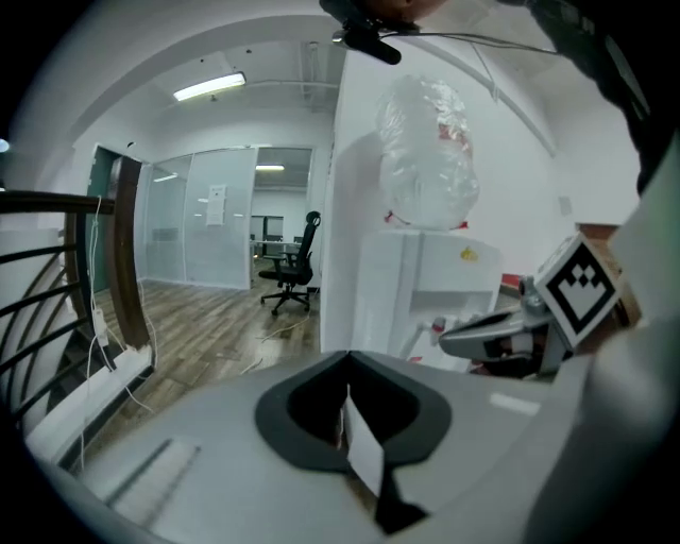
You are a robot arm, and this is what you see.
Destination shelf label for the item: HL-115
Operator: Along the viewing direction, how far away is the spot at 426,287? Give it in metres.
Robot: 0.239 m from the camera.
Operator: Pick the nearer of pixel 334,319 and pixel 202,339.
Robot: Pixel 334,319 is closer to the camera.
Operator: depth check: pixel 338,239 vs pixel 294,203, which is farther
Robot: I think pixel 294,203.
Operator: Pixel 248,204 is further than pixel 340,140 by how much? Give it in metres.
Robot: 1.577 m, approximately.
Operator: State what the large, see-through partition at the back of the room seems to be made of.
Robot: It seems to be made of glass panels.
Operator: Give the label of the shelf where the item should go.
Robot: HL-115
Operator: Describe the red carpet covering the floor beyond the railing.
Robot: The floor isn't covered in red carpet; it has brownish-grey wood-look planks.
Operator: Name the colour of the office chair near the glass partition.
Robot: Black
